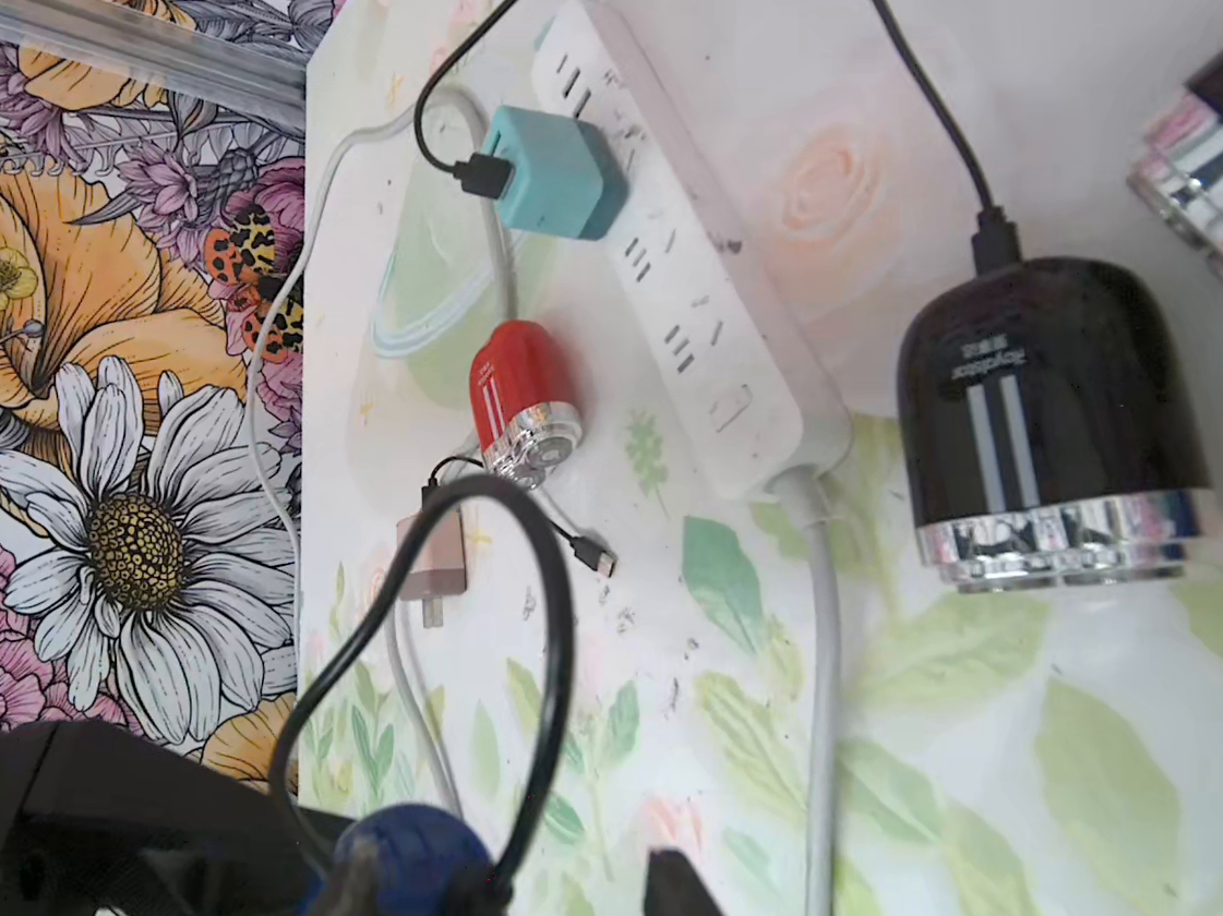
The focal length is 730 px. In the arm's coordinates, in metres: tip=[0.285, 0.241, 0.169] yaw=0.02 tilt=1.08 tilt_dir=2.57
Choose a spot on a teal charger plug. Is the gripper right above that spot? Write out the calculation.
Teal charger plug: pixel (567, 191)
Going straight down, the gripper lands at: (1055, 705)
Offset right in the image: about -0.128 m
Offset up in the image: about 0.152 m
Image right, in the arm's axes = (cos(yaw), sin(yaw)) = (cos(0.02), sin(0.02)) = (1.000, 0.020)
Image up, in the arm's axes = (-sin(yaw), cos(yaw)) = (-0.020, 1.000)
Move = offset right * image right + offset up * image up = -0.128 * (1.000, 0.020) + 0.152 * (-0.020, 1.000) = (-0.131, 0.149) m
New position = tip + move = (0.285, 0.241) + (-0.131, 0.149) = (0.154, 0.390) m
Length of the move = sqrt((-0.131)^2 + 0.149^2) = 0.198 m
Lined up (within 0.02 m)? 0.198 >= 0.02, so no
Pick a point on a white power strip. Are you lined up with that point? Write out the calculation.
White power strip: pixel (757, 399)
Going straight down, the gripper lands at: (1055, 705)
Offset right in the image: about -0.067 m
Offset up in the image: about 0.076 m
Image right, in the arm's axes = (cos(yaw), sin(yaw)) = (cos(0.02), sin(0.02)) = (1.000, 0.020)
Image up, in the arm's axes = (-sin(yaw), cos(yaw)) = (-0.020, 1.000)
Move = offset right * image right + offset up * image up = -0.067 * (1.000, 0.020) + 0.076 * (-0.020, 1.000) = (-0.069, 0.075) m
New position = tip + move = (0.285, 0.241) + (-0.069, 0.075) = (0.216, 0.316) m
Length of the move = sqrt((-0.069)^2 + 0.075^2) = 0.102 m
Lined up (within 0.02 m)? 0.102 >= 0.02, so no
